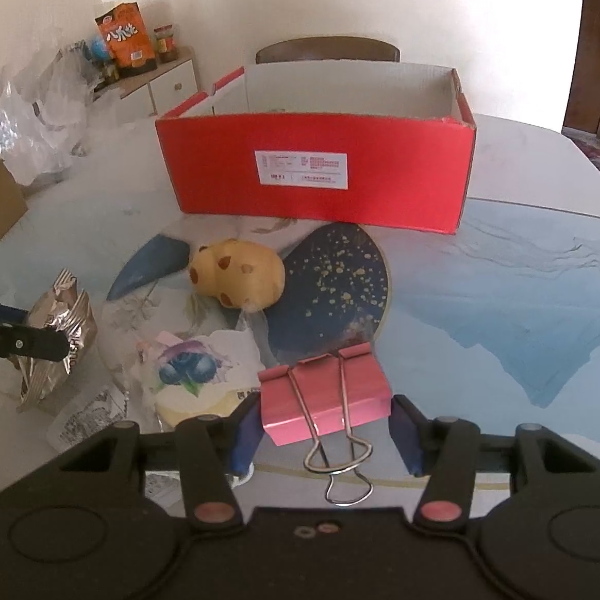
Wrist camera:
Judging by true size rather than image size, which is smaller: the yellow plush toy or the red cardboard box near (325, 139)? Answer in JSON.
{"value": "yellow plush toy"}
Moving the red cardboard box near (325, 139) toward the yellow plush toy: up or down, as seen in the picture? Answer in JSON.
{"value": "down"}
